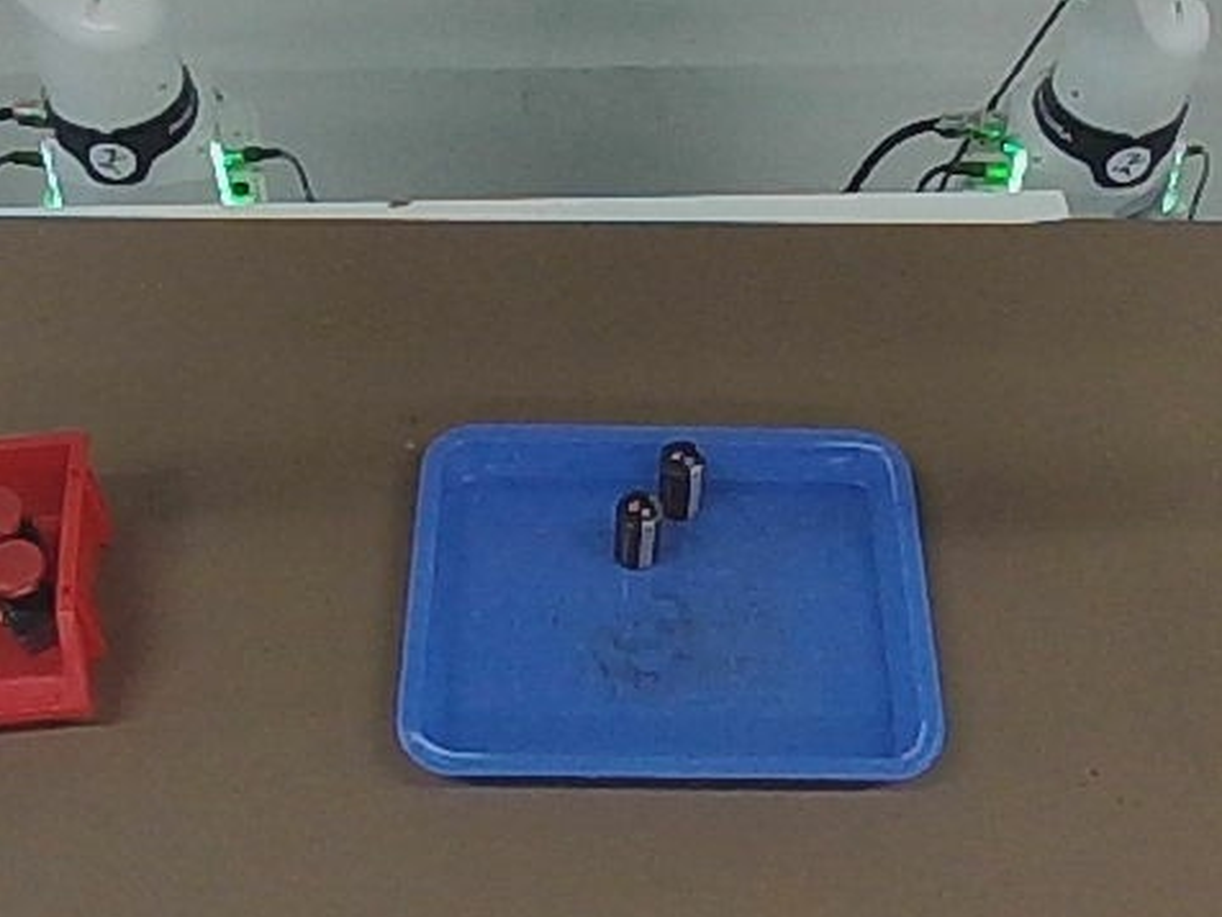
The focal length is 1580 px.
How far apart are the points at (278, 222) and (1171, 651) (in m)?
0.737
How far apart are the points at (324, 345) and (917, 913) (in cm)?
58.7
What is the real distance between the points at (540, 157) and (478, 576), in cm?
108.8
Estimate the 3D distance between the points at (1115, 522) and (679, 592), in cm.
30.7
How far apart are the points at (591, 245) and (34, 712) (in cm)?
54.6
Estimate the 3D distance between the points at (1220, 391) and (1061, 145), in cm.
28.2
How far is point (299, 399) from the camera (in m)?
1.135
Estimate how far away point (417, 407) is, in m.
1.135
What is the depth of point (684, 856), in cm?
94.1
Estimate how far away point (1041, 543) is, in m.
1.074
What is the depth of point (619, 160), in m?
2.015
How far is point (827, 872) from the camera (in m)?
0.934
